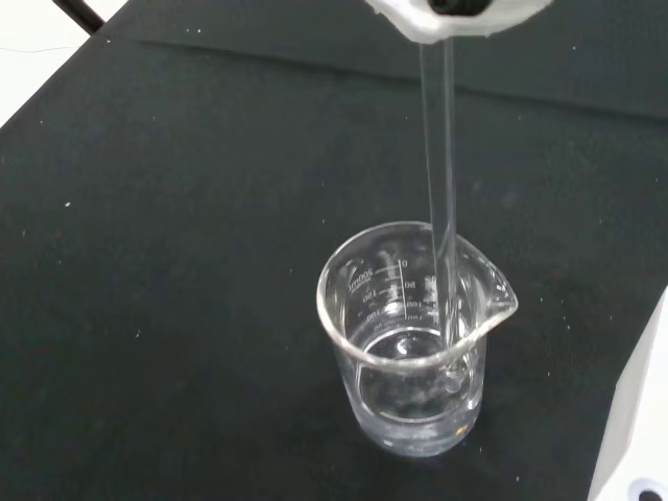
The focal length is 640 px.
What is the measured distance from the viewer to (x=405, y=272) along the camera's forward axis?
0.953 feet

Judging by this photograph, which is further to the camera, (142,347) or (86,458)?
(142,347)

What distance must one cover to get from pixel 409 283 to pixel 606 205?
158 mm

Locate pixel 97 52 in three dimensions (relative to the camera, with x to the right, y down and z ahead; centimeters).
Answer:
(-20.3, -16.9, 54.5)

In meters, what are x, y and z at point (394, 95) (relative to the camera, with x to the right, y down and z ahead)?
(0.041, -0.114, 0.465)

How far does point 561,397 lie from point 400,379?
11.6 cm

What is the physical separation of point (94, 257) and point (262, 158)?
0.421ft

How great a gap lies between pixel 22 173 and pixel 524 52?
1.236ft

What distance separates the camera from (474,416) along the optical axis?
0.995ft

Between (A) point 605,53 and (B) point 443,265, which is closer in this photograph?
(B) point 443,265

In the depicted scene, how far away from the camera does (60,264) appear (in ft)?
1.342

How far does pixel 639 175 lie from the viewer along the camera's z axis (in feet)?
1.284

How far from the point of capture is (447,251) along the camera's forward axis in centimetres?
26.8

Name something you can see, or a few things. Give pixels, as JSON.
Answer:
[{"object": "beaker", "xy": [412, 346]}, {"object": "rod", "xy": [438, 188]}]

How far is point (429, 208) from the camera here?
397mm

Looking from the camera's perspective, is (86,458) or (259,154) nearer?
(86,458)

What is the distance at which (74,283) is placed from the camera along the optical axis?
0.398 metres

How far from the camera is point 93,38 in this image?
1.838ft
